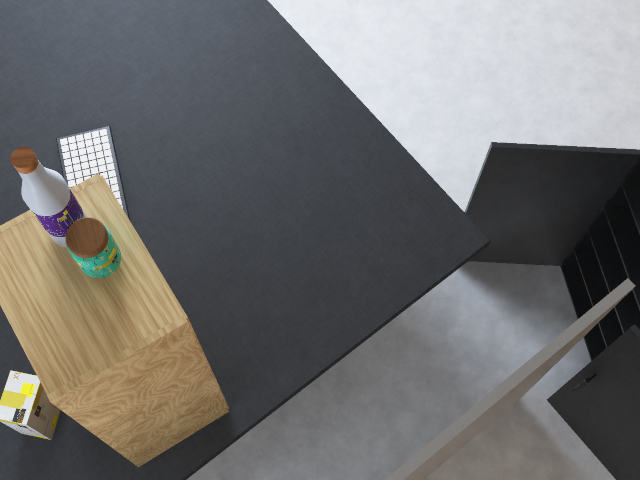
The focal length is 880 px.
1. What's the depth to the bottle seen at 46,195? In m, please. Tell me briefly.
Close to 1.17 meters.
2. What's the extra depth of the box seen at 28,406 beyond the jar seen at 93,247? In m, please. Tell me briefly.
The gap is 0.49 meters.
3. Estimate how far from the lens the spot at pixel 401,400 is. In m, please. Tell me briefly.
Its depth is about 2.56 meters.
